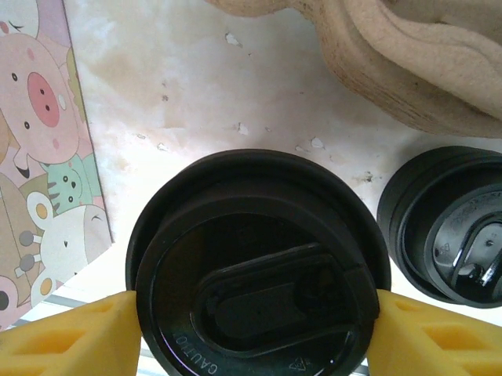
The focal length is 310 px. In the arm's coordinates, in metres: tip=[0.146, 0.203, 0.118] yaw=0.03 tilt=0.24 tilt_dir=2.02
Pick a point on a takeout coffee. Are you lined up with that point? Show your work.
Takeout coffee: pixel (258, 274)
Going straight down, the gripper lands at: (253, 307)
Gap right in the picture ≈ 0.001 m
Gap up in the picture ≈ 0.012 m
Picture right, in the arm's axes = (cos(yaw), sin(yaw)) = (cos(0.03), sin(0.03)) = (1.000, 0.030)
Picture up, in the arm's axes = (-sin(yaw), cos(yaw)) = (-0.030, 1.000)
Move = gap right × picture right + gap up × picture up = 0.001 × (1.000, 0.030) + 0.012 × (-0.030, 1.000) = (0.001, 0.012) m
Target = tip + move = (0.146, 0.203) + (0.001, 0.012) = (0.147, 0.215) m
Distance to move = √(0.001² + 0.012²) = 0.012 m
Lined up (within 0.02 m)? 0.012 < 0.02, so yes
